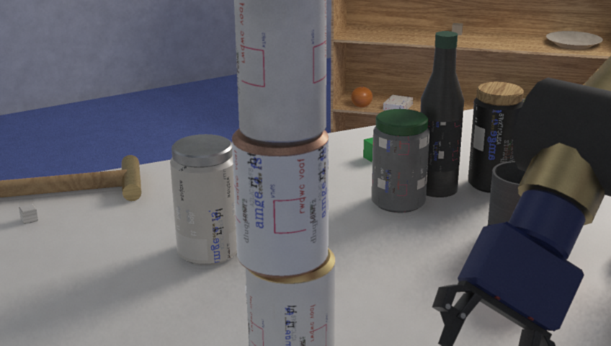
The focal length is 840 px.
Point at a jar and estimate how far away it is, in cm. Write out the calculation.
Location: (400, 160)
Edges: (399, 212), (401, 109)
Size in pixels = sqrt((401 - 399)**2 + (212 - 109)**2) = 103 px
Real size ~ 14.1 cm
Distance = focal length * real size / size in pixels = 840 * 14.1 / 103 = 115.0 cm
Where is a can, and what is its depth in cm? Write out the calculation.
Location: (281, 205)
Edges: (235, 203), (328, 203)
Size in pixels = 328 - 235 = 93 px
Real size ~ 7.2 cm
Distance = focal length * real size / size in pixels = 840 * 7.2 / 93 = 65.0 cm
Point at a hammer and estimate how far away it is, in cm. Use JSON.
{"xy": [80, 182], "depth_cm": 121.9}
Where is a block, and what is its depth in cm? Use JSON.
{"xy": [28, 214], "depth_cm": 113.4}
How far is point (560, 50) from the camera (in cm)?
264.0
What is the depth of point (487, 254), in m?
0.689
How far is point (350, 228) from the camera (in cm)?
112.1
